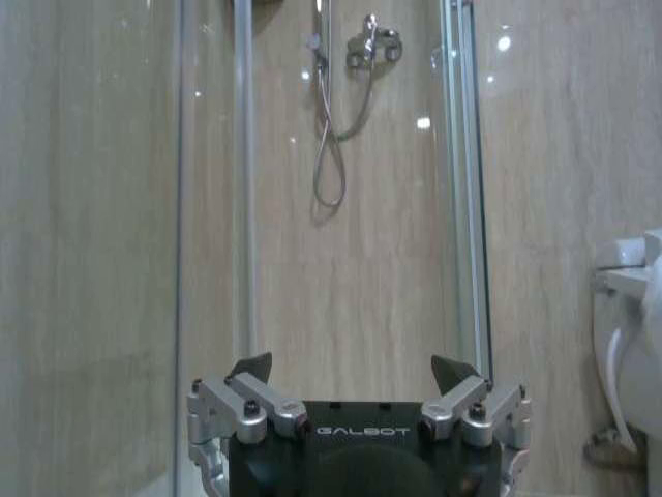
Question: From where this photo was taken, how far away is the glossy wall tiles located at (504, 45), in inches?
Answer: Somewhere near 47.8in.

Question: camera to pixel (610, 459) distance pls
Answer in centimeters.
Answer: 100.7cm, roughly.

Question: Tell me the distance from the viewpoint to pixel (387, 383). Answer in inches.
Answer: Roughly 45.5in.

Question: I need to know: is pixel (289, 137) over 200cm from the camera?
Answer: No

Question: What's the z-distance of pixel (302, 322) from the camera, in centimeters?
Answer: The camera is 123.3cm from pixel (302, 322).

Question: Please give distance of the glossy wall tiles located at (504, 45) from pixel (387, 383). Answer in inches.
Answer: roughly 39.2in

